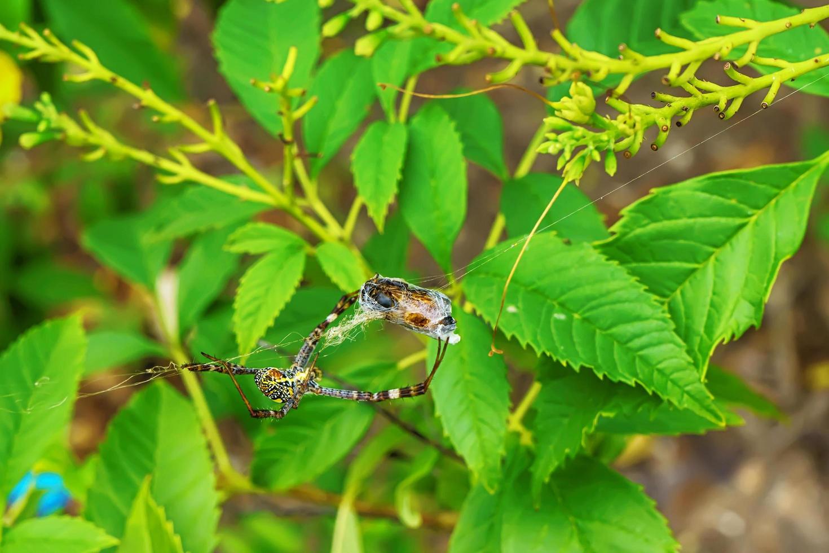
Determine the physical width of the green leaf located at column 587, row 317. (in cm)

2.3 cm

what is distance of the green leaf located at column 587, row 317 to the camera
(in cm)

20.0 cm

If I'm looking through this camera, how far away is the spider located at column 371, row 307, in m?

0.210 m

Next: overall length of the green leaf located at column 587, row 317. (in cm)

6.1 cm

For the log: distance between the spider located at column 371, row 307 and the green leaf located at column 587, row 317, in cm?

4.7 cm

